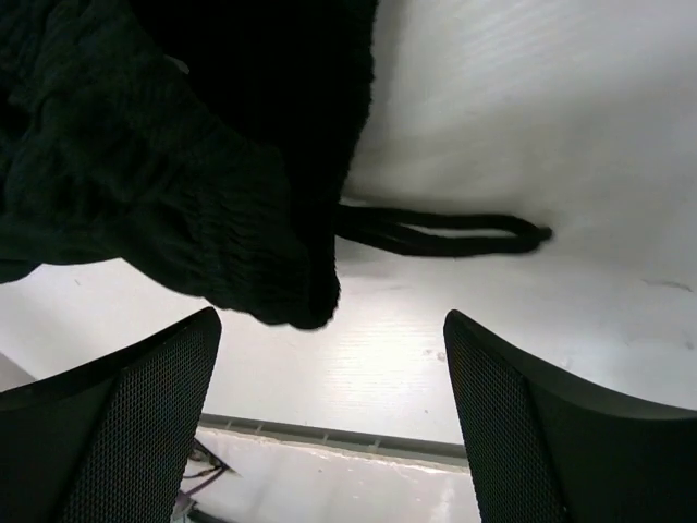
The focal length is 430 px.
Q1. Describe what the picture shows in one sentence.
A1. A dark, crumpled piece of fabric with a looped cord sticking out lies on a white surface, with two dark gripper fingers at the bottom of the view.

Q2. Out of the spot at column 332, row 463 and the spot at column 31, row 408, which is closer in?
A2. the spot at column 31, row 408

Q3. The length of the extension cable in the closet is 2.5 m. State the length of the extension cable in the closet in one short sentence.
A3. The extension cable in the closet is 2.5 m long.

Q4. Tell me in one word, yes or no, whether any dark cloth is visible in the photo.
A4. Yes

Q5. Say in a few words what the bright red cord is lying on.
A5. The cord is black, on a white surface.

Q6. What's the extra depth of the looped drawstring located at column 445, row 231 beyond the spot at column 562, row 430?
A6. about 114 mm

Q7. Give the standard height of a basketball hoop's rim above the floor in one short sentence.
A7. A standard basketball rim is 10 feet (about 3.05 m) above the floor.

